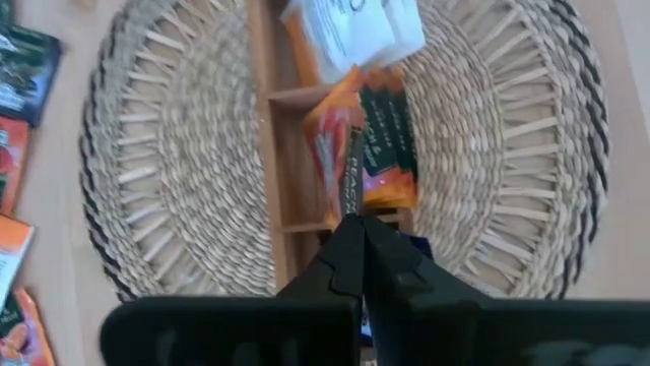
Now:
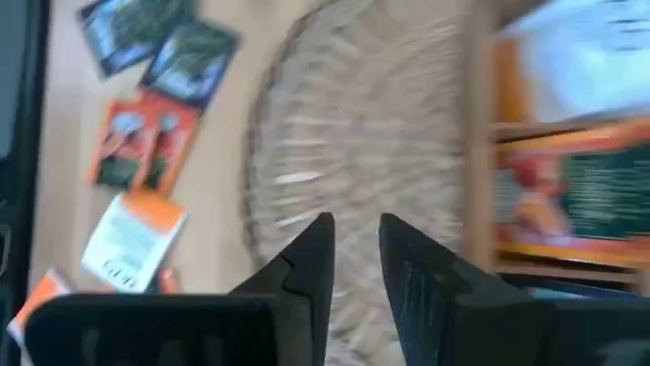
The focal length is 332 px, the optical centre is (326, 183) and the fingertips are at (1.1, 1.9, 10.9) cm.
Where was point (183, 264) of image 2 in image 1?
[37, 278]
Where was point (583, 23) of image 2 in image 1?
out of view
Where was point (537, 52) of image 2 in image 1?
[310, 22]
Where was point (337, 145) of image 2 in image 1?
[167, 138]
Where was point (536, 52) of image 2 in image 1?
[310, 22]
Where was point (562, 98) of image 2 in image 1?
[332, 60]
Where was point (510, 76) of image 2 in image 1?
[298, 47]
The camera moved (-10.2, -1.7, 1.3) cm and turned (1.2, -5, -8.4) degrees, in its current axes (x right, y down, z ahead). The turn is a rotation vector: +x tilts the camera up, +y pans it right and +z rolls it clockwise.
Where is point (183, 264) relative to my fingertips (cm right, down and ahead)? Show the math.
Same point in image 1: (37, 278)
Lens distortion: small
Corrected for the turn = (37, 278) rotated by (-1.2, 5, 8.4) degrees = (73, 240)
Parallax in x = 73 - 183 = -110 px
Pixels from centre = 73 - 326 = -253 px
Depth = (focal length · move right - pixels from centre · move ahead) / parallax = (332 · (-10.2) - (-253) · 1.3) / (-110) = (-3386.4 - (-328.9)) / (-110) = -3057.5 / (-110) = 27.8 cm
Right of the camera = (x - centre x) · depth / focal length = (183 - 326) · 27.8 / 332 = -12.0 cm
Down from the camera = (y - centre y) · depth / focal length = (264 - 183) · 27.8 / 332 = 6.8 cm
Offset = (right, down, depth) - fingertips = (-12.0, 6.8, 27.8) - (1.1, 1.9, 10.9) = (-13.1, 4.9, 16.9) cm
Between the fingers? no
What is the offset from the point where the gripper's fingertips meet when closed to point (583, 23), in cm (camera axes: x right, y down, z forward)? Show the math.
Same point in image 1: out of view, so can't triangulate
Depth by eye ≈ 16.8 cm
Right of the camera ≈ 13.2 cm
Down from the camera ≈ -8.2 cm
Offset = (right, down, depth) - fingertips = (13.2, -8.2, 16.8) - (1.1, 1.9, 10.9) = (12.1, -10.1, 5.9) cm
Between the fingers? no
